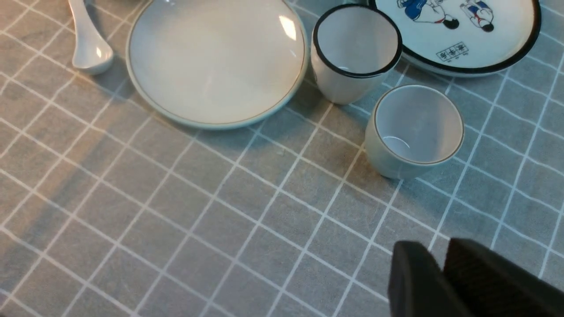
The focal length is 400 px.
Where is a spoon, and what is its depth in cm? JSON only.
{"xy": [93, 57], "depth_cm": 40.6}
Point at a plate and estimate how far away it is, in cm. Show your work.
Position in the image: (218, 58)
Endpoints: (127, 64), (306, 64)
Size in the image = 306 - 127 = 179 px
Physical size ≈ 17.5 cm
Distance from the camera = focal length × physical size / size in the image = 400 × 17.5 / 179 = 39.1 cm
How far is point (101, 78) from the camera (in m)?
0.40
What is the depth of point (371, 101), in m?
0.41
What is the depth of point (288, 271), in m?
0.35
